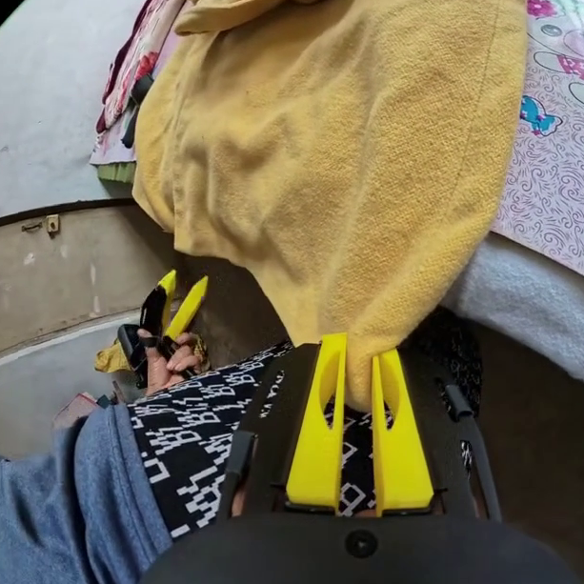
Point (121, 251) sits 228.6 centimetres from the camera.
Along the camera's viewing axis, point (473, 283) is 17.8 centimetres out.
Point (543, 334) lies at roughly 14.1 centimetres from the camera.
